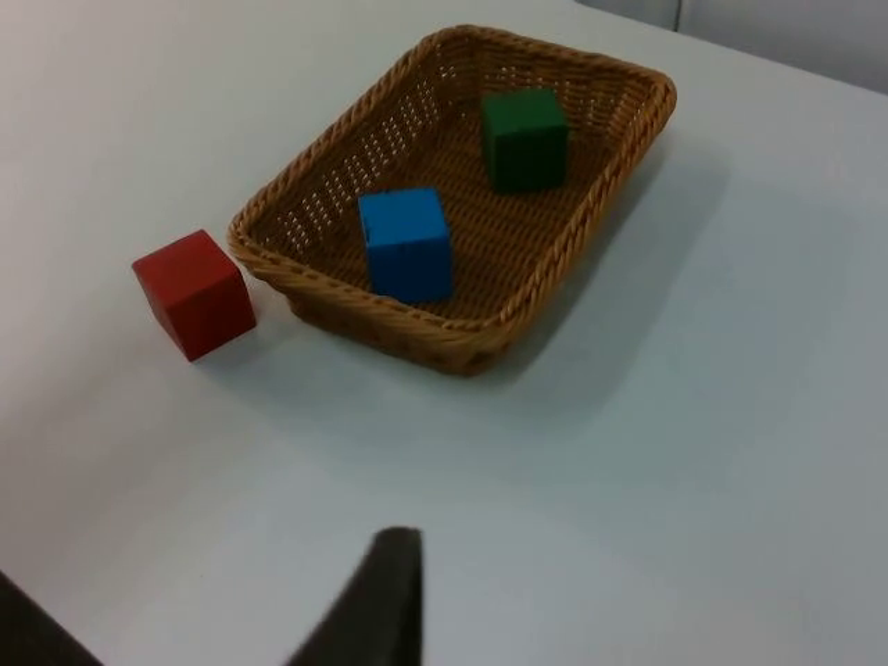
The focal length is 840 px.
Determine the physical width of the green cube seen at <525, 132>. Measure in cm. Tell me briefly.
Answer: Looks like 5.7 cm.
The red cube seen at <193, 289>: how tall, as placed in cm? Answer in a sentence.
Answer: Its top is 4.9 cm up.
